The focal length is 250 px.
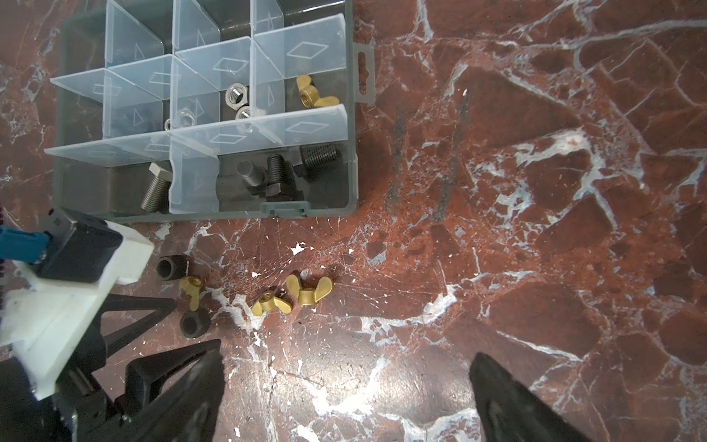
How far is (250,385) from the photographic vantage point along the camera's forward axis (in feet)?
0.788

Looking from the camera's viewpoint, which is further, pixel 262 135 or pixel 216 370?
pixel 262 135

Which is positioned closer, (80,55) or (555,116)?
(555,116)

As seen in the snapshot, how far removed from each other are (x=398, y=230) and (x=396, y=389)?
4.97 inches

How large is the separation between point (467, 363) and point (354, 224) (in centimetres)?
14.1

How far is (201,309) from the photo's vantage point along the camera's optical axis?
0.816 feet

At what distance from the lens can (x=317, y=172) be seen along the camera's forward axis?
0.234 m

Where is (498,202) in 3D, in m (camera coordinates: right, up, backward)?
(0.125, 0.016, -0.202)

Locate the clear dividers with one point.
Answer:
(267, 129)

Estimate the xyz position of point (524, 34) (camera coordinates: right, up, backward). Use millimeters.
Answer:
(148, 144, -204)

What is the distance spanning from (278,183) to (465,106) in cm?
17.0

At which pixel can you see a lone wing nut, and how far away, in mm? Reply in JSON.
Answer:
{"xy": [312, 94], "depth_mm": 219}

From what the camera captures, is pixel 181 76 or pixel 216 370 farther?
pixel 181 76

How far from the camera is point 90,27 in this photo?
0.259 meters

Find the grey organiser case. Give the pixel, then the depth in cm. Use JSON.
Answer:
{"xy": [352, 179], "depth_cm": 17.8}

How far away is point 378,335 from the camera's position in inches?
8.53

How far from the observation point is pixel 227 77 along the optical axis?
238mm

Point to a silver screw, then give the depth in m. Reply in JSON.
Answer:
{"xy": [155, 186], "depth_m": 0.253}

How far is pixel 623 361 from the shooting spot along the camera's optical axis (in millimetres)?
179

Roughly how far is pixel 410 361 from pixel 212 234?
0.722 ft

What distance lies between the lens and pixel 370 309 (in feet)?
0.720
